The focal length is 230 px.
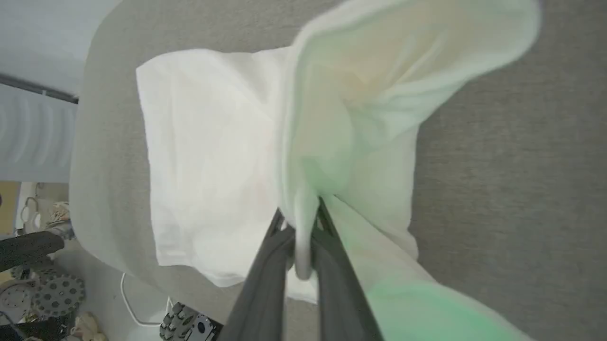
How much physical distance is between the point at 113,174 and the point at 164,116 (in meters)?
0.19

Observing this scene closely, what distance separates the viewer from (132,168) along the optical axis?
300mm

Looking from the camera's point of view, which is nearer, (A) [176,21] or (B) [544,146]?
(B) [544,146]

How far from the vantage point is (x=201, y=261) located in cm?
20.4

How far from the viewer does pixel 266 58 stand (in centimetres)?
18.2

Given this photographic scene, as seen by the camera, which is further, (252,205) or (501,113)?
(252,205)

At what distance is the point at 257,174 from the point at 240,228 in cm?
4.4

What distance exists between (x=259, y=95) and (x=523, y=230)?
17.7 cm

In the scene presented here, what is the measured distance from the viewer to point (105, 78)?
0.38 metres

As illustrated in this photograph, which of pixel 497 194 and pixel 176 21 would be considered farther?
pixel 176 21

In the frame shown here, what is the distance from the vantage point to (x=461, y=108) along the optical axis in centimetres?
13.0

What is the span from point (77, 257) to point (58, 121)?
711 millimetres

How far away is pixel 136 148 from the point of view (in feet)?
0.98

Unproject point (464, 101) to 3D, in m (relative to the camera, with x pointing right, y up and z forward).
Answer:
(0.092, 0.039, 0.130)

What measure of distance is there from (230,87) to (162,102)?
7.4 cm

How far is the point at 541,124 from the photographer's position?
113mm

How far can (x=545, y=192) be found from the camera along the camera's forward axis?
0.11 metres

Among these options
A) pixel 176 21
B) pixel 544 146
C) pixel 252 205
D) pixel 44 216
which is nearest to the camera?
pixel 544 146

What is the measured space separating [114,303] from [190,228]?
1.17m

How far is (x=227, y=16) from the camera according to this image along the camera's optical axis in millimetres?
232

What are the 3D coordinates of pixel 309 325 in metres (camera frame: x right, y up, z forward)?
(0.005, -0.118, 0.174)

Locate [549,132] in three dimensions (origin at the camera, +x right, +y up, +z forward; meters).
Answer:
(0.124, 0.019, 0.112)

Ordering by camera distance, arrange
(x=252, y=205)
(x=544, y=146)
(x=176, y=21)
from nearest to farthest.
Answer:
(x=544, y=146) < (x=252, y=205) < (x=176, y=21)
